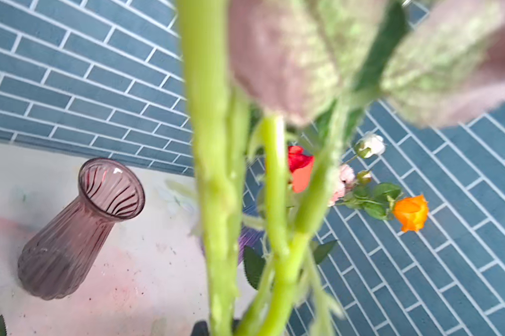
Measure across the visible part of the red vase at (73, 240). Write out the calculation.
Real span ≈ 22.5 cm
Edge pixels: (34, 295), (126, 167)
Span in the image = √((126 - 34)² + (295 - 167)²) = 158 px
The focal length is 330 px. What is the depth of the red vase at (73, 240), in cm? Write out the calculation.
Distance = focal length × real span / span in the image = 330 × 22.5 / 158 = 47.0 cm
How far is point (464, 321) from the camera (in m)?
0.663
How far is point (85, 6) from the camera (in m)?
0.555
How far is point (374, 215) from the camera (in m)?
0.699
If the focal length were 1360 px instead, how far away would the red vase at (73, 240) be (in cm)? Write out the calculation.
Distance = focal length × real span / span in the image = 1360 × 22.5 / 158 = 193.7 cm
